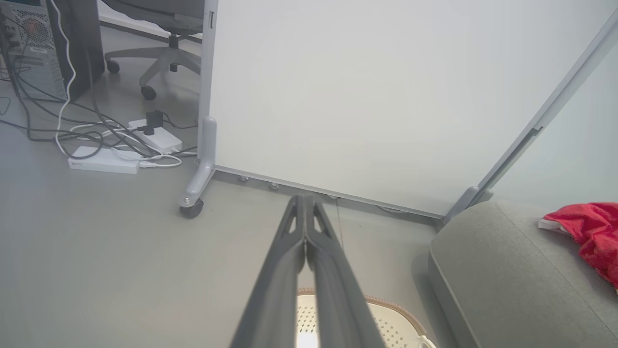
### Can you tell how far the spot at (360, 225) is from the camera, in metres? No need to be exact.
Approximately 0.89 m

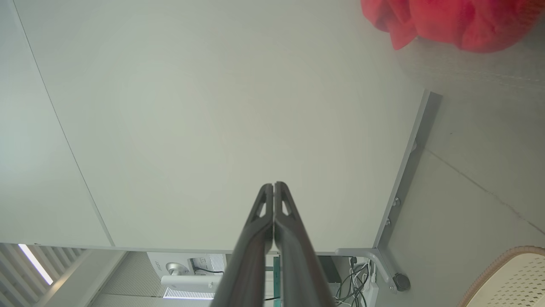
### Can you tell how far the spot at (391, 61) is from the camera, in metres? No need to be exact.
Approximately 0.59 m

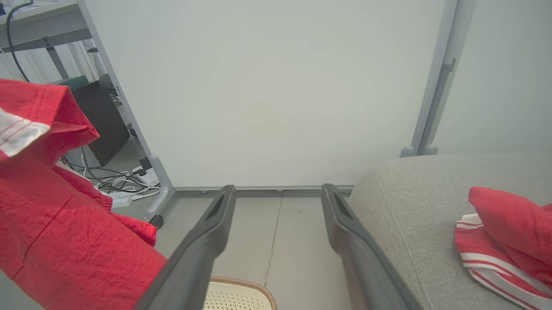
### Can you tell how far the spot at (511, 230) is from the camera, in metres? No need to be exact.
Approximately 0.19 m

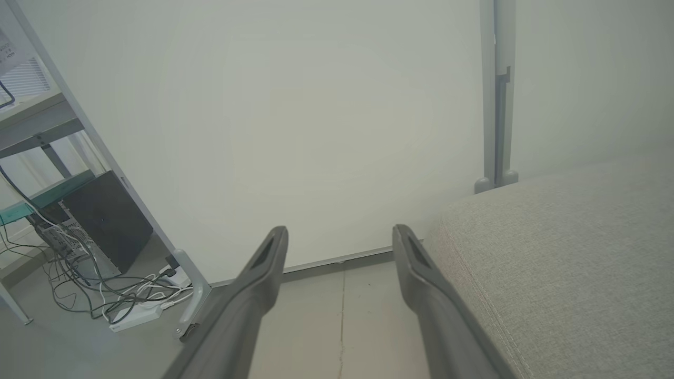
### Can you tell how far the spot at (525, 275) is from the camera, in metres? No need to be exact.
Approximately 0.28 m

